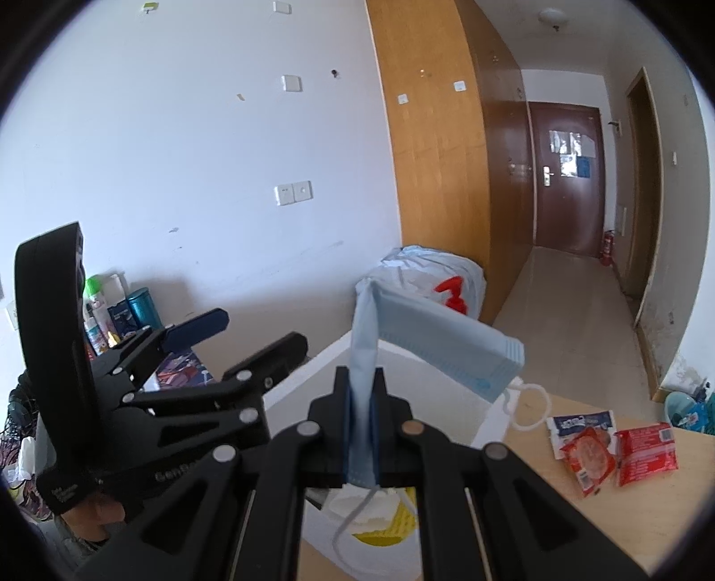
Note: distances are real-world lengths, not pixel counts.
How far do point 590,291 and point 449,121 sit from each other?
207.9 cm

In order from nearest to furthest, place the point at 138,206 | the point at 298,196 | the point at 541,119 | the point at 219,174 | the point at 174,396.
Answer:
the point at 174,396 → the point at 138,206 → the point at 219,174 → the point at 298,196 → the point at 541,119

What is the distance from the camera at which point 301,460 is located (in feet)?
0.22

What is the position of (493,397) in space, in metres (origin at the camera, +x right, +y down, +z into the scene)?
(0.073, 0.051, 0.130)

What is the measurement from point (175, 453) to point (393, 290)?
11.2cm

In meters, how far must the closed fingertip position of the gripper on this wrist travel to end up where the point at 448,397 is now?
0.12

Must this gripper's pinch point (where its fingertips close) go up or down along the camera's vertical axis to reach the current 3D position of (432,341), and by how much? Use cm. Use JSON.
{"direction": "up", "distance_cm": 1.9}

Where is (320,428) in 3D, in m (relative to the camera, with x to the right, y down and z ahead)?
(-0.012, 0.039, 0.078)

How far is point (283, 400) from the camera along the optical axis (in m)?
0.21

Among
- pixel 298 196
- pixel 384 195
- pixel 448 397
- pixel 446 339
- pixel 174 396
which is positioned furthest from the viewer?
pixel 384 195

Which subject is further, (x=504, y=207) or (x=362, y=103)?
(x=504, y=207)

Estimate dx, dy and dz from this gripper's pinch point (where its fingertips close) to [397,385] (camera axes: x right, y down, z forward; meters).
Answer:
(0.035, 0.039, 0.119)

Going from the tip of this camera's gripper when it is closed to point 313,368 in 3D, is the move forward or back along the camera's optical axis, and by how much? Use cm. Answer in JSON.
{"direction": "forward", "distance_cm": 10.6}

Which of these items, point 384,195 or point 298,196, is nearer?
point 298,196

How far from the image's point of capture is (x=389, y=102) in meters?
1.30

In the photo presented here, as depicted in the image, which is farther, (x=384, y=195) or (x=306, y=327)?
(x=384, y=195)

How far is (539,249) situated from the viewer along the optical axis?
3.02m

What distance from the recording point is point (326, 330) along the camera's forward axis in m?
1.39

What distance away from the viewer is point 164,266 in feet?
2.44

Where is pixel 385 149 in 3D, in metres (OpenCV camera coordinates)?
(0.162, -0.910, 1.417)

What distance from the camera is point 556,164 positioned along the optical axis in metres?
2.47

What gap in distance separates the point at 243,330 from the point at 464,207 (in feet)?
4.13

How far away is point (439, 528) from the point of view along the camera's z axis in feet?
0.14

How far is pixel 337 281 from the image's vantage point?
1368 millimetres

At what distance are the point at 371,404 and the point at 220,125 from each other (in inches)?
42.30

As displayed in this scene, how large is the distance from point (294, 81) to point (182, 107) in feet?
1.73

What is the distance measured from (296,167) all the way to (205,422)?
1.17 metres
